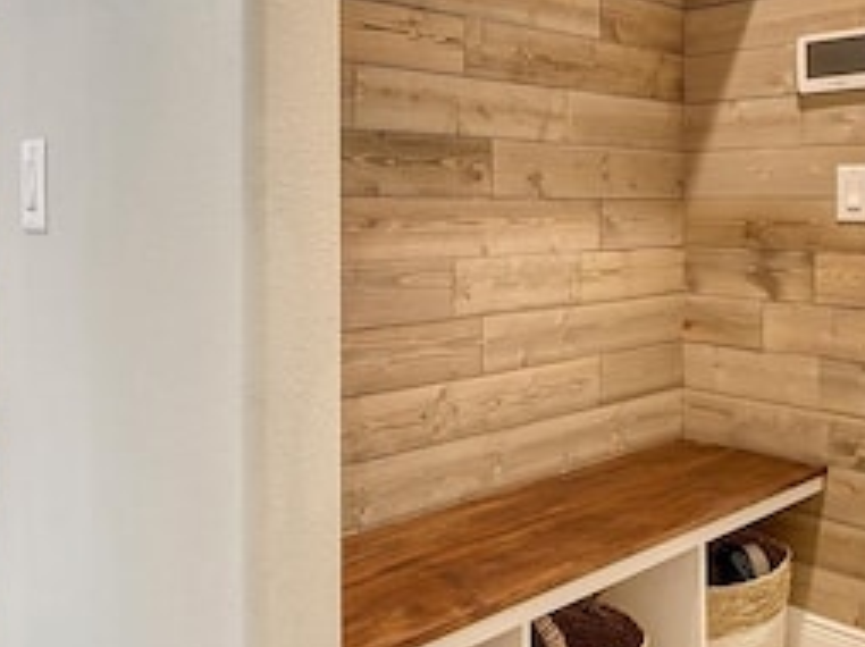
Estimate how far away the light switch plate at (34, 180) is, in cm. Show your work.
Endpoints: (33, 138), (33, 234)
Physical size ≈ 13.1 cm
Size in the image = 234 - 138 = 96 px
Focal length ≈ 1000 px
Depth = focal length · physical size / size in the image = 1000 · 13.1 / 96 = 136.5 cm
